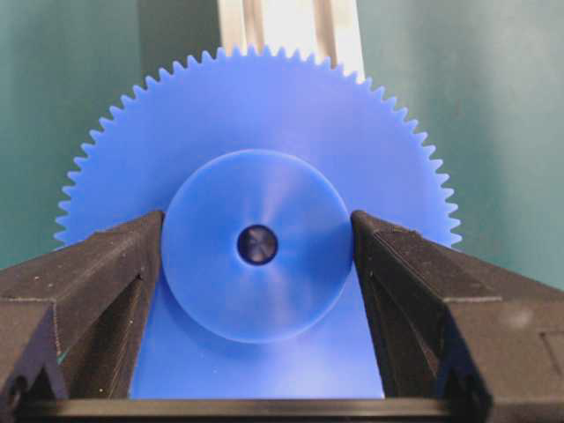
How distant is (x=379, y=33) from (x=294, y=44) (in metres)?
0.03

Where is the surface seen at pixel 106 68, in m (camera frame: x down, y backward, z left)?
(-0.057, -0.227, 0.067)

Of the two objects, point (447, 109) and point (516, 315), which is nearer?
point (516, 315)

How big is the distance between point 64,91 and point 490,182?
17.4 cm

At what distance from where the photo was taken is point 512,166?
21.3 cm

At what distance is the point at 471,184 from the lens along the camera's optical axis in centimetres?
21.5

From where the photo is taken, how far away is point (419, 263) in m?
0.10

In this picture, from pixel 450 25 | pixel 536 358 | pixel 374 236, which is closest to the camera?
pixel 536 358

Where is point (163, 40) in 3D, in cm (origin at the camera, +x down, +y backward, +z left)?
(-6.7, -22.4, 4.3)

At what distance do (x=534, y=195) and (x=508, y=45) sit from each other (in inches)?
2.25

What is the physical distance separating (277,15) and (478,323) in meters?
0.16

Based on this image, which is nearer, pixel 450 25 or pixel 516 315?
pixel 516 315

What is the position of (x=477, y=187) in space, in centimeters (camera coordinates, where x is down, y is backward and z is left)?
(-0.8, -21.5, -7.9)

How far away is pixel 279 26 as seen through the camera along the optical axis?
0.694ft

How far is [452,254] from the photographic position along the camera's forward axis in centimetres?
11.1

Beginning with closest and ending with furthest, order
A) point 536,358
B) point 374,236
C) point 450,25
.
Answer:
point 536,358
point 374,236
point 450,25

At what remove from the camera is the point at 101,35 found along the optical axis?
22.5 centimetres

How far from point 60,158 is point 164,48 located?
6.3cm

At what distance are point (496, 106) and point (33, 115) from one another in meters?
0.18

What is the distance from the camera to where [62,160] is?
234 mm

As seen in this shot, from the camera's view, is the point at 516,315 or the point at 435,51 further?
the point at 435,51

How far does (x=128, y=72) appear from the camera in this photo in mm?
226

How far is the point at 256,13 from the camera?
212mm
